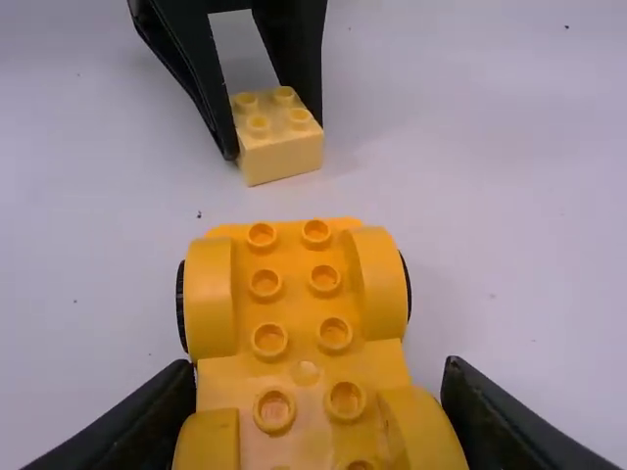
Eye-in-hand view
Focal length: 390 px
### how wide the yellow block at pixel (279, 134) is? Roughly is fine.
3 centimetres

### Camera distance of the yellow block at pixel (279, 134)? Roughly is fine.
15 centimetres

